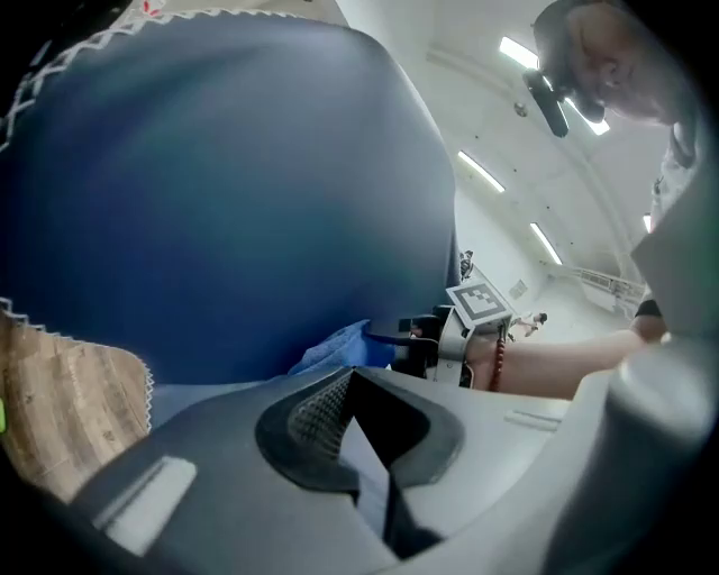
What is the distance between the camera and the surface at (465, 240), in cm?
Maybe 419.0 cm.

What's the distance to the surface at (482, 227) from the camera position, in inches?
Depth: 153.9 in.

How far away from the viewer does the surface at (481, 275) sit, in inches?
I'd say 168.6 in.

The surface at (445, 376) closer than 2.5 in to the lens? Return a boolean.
false

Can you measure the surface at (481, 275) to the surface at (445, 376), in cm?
Roughly 549.9 cm.

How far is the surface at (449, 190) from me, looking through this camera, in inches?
Maybe 8.8 in.

